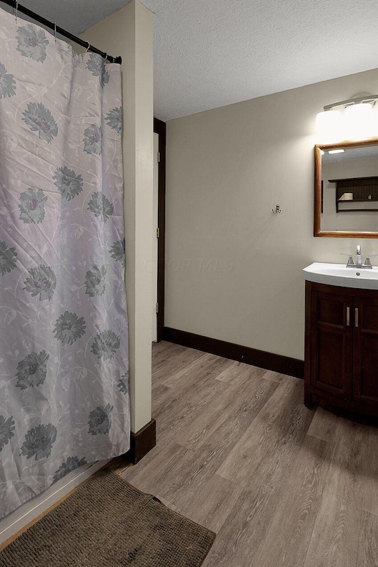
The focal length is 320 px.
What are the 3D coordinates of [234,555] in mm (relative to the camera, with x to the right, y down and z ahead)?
(179, 1053, 1305)

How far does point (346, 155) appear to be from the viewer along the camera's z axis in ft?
7.83

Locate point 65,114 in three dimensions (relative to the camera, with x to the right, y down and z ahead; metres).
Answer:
(-0.58, -0.79, 1.44)

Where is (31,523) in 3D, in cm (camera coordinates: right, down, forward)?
(-68, 102, 143)

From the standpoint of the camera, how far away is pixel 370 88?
2.25m

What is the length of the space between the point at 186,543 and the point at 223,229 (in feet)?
7.75

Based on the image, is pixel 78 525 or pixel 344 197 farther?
pixel 344 197

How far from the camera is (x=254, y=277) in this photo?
2935 millimetres

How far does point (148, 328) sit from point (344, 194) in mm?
1814

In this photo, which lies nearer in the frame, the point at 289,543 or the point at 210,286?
the point at 289,543

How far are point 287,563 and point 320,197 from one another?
2.24 m

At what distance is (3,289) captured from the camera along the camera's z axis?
1.27m

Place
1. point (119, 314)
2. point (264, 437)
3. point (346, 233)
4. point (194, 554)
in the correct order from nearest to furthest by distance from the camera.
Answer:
point (194, 554)
point (119, 314)
point (264, 437)
point (346, 233)

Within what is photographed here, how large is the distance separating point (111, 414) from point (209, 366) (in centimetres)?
147

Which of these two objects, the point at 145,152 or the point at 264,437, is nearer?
the point at 145,152

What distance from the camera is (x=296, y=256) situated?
2691mm

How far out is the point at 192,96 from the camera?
2.71m

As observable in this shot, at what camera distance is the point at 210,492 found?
1.60 m

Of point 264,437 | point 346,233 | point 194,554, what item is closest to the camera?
point 194,554

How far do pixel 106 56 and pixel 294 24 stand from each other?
42.6 inches

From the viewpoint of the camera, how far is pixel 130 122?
1608 mm

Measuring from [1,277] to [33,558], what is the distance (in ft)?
3.56

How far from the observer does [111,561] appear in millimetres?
1276
